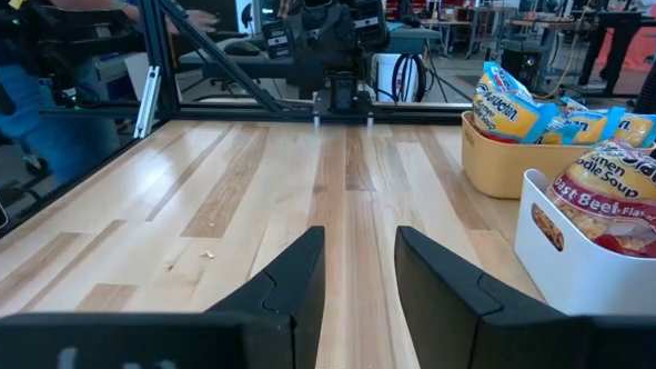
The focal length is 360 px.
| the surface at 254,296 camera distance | 64 millimetres. |
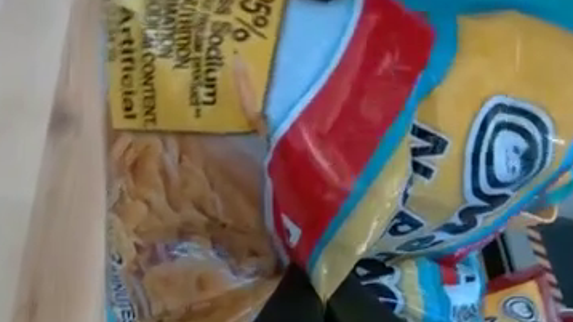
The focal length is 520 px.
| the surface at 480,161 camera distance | 113 millimetres. |
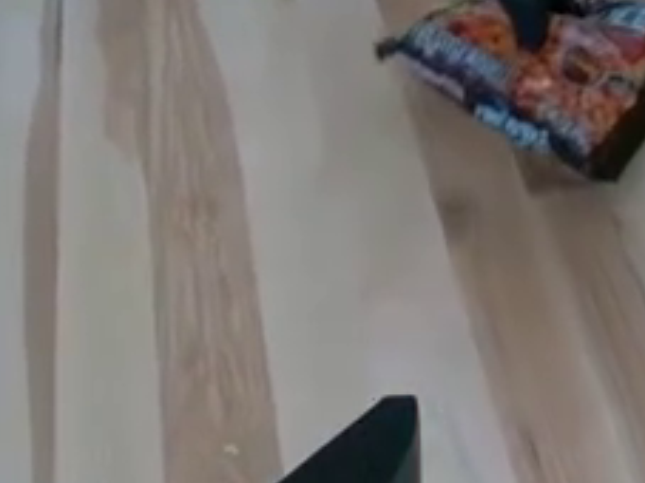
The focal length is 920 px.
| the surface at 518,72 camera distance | 431 millimetres. |
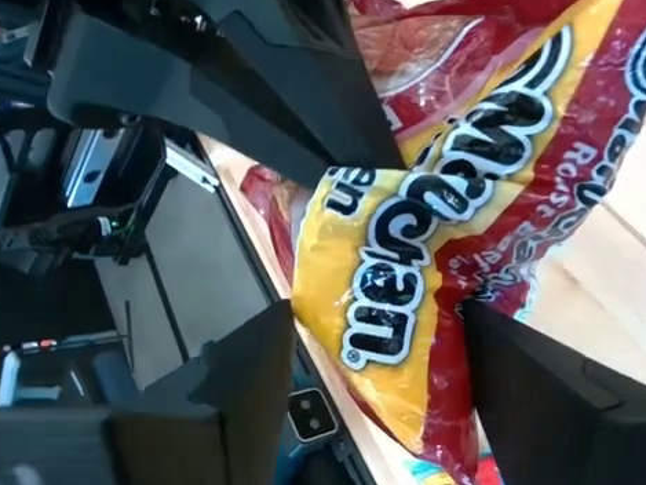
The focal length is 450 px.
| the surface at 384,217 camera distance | 91 millimetres. |
